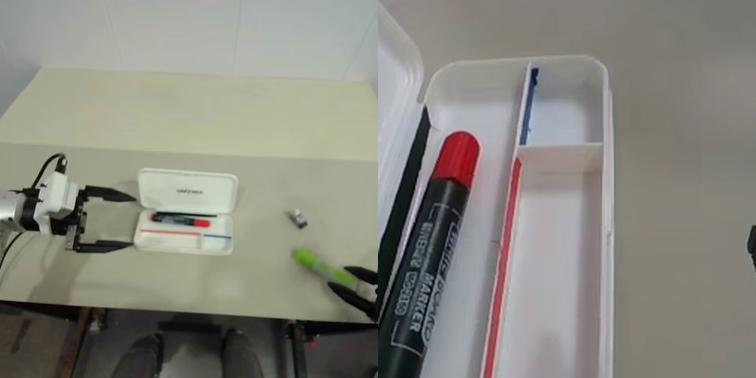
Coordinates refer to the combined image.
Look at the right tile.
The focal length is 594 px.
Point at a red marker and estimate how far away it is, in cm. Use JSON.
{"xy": [416, 278], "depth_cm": 22.3}
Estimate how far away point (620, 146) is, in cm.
26.5
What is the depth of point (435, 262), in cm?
22.9
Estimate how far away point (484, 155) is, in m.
0.28
